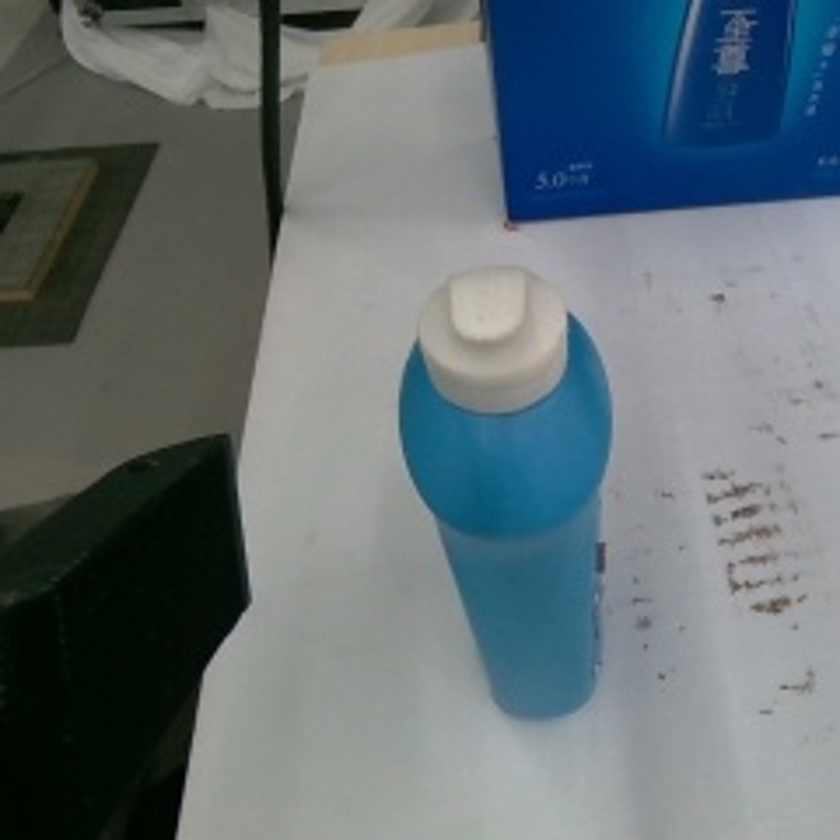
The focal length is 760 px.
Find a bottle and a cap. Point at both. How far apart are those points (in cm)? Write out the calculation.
Bottle: at (502, 397), depth ≈ 16.2 cm
Cap: at (491, 323), depth ≈ 15.1 cm
Difference across the image ≈ 1.4 cm
Depth difference = 16.2 - 15.1 = 1.1 cm
Total distance = √(difference across the image² + depth difference²) = √(1.4² + 1.1²) = 1.8 cm
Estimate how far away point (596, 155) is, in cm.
43.5
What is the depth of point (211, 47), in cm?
180.1
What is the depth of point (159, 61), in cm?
183.4
